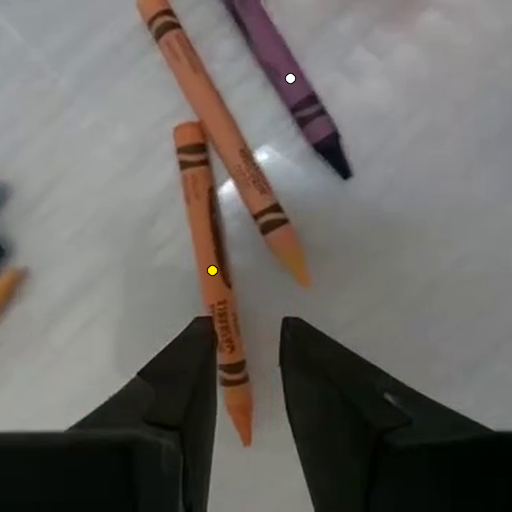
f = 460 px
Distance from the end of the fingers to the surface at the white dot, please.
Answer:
about 6.9 centimeters
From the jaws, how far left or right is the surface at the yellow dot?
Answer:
0.8 centimeters to the left
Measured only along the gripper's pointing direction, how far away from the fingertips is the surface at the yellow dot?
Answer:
about 1.8 centimeters
